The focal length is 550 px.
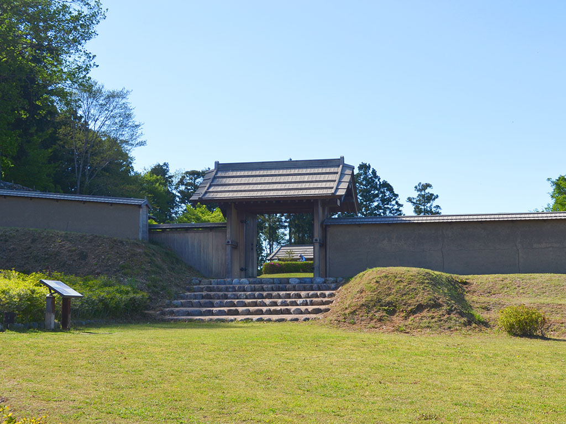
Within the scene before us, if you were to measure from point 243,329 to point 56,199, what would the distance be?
1244cm

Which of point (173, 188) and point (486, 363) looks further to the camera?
point (173, 188)

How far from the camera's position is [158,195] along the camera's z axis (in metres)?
46.6

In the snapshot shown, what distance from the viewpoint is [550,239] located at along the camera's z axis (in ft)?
62.8

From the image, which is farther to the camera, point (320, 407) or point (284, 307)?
point (284, 307)

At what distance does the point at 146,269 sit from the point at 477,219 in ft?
38.6

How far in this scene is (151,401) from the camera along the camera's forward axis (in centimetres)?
574

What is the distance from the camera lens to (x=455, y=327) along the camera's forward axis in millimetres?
12406

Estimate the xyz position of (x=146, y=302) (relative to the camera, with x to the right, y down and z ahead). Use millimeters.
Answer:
(-3877, 2577, 15602)

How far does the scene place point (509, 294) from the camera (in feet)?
50.5

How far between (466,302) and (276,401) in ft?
31.9

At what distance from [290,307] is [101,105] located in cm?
3232

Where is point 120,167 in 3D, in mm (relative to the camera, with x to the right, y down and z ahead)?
(-13196, -3607, 44625)

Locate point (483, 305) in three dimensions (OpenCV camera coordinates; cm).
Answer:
(510, 239, 1402)

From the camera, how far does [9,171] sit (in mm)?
35344

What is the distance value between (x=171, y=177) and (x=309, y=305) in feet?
153

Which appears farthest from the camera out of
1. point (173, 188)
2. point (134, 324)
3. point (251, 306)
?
point (173, 188)

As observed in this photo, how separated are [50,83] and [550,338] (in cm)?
2712

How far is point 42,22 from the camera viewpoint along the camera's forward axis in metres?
28.0

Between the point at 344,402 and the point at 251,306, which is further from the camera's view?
the point at 251,306

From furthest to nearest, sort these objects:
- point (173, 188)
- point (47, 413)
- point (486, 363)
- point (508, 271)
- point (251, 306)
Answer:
point (173, 188) > point (508, 271) > point (251, 306) > point (486, 363) > point (47, 413)

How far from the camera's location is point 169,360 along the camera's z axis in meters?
7.78

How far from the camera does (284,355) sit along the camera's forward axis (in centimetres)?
861
